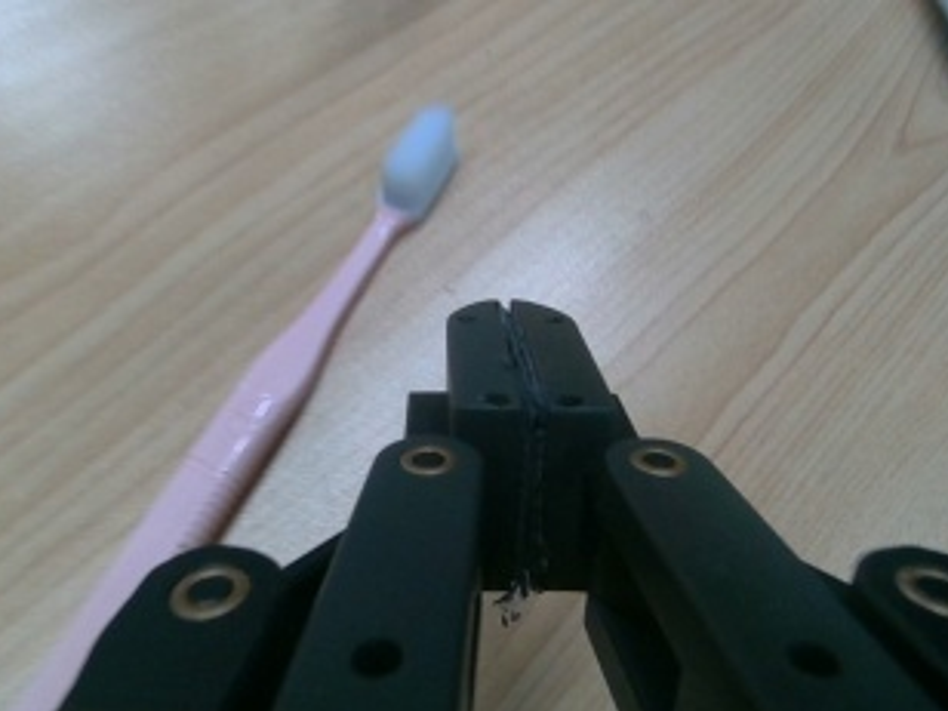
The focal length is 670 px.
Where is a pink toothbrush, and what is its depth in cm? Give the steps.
Location: (272, 401)
Edge pixels: (214, 417), (270, 455)
Apparent size = √((270 − 214)² + (455 − 417)²) = 68 px
Physical size ≈ 1.5 cm
Distance from the camera = focal length × physical size / apparent size = 670 × 1.5 / 68 = 14.8 cm
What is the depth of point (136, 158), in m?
0.172
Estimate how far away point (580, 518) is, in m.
0.084
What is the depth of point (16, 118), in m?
0.176
